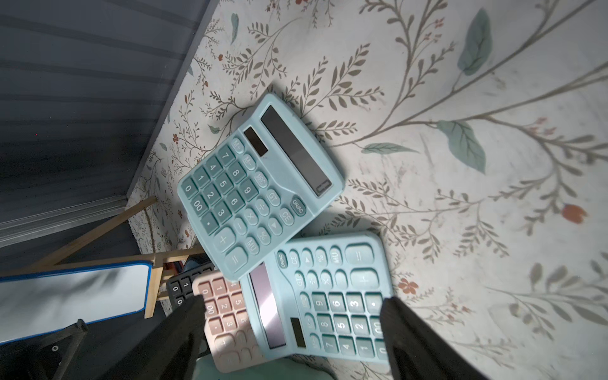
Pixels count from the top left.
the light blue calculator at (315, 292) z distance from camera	21.5 cm
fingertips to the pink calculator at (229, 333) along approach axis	9.3 cm
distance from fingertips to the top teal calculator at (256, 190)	13.9 cm
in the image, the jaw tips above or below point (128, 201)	Below
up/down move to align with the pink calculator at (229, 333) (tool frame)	17.6 cm down
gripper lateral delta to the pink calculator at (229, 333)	8.1 cm to the left
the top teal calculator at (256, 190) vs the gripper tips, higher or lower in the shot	Higher
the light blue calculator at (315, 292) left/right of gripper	Right
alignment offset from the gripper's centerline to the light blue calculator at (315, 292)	2.0 cm to the right / 9.8 cm down
